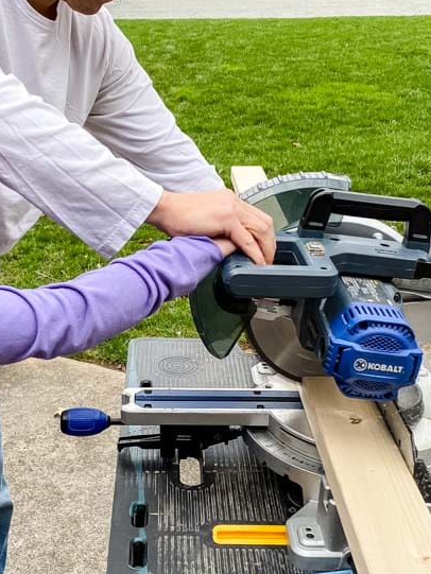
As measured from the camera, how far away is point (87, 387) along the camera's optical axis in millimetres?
3375

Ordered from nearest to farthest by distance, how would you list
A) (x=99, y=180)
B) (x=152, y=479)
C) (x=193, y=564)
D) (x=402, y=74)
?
1. (x=99, y=180)
2. (x=193, y=564)
3. (x=152, y=479)
4. (x=402, y=74)

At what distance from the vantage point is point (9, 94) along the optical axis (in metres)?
1.24

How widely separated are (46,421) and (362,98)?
4.76m

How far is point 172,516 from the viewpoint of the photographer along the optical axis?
1669mm

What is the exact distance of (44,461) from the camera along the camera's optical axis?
2.96 meters

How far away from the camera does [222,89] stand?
7363 mm

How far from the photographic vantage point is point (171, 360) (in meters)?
2.32

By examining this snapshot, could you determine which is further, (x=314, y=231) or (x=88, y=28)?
(x=88, y=28)

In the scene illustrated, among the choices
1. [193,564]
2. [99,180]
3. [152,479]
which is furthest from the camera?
[152,479]

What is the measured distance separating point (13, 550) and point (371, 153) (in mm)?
3939

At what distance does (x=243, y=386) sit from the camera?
2077mm

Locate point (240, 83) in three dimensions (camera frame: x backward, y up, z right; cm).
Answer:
(-755, 178, 21)

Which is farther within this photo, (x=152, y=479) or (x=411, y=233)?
(x=152, y=479)

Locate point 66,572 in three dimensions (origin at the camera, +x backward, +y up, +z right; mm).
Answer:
(-2475, -832, -435)

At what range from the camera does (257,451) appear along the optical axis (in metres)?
1.79

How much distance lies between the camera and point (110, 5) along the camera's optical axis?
469 inches

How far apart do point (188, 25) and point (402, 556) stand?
32.0 feet

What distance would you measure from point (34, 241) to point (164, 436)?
3.21 meters

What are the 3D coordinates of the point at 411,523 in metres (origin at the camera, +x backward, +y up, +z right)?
(-1.18, -0.32, 0.27)

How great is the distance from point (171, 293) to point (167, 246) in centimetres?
7

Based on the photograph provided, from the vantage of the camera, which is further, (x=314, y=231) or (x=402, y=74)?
(x=402, y=74)

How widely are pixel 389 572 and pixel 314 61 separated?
25.3 ft
